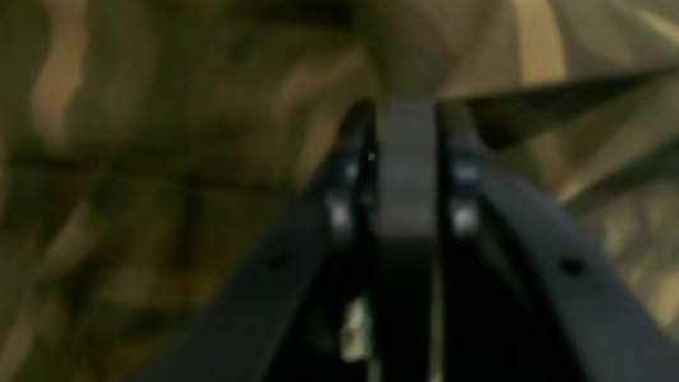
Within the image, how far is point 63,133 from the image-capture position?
0.23 meters

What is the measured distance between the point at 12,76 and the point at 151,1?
5.2 centimetres

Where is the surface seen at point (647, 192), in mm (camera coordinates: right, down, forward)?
(78, 0, 170)

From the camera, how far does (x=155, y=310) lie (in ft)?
0.75

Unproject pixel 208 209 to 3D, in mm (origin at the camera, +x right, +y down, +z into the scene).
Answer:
(-38, 6, 217)

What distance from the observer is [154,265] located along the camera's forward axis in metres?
0.23

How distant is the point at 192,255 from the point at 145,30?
71 mm

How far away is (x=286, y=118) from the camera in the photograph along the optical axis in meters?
0.21

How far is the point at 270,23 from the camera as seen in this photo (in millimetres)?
215

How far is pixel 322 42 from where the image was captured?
21.0 cm

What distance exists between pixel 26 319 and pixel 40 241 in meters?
0.03

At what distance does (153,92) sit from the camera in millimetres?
224

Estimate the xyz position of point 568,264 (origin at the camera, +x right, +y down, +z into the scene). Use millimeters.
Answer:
(27, 9, 81)

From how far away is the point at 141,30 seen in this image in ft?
0.74

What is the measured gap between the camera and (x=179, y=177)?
22.1 cm
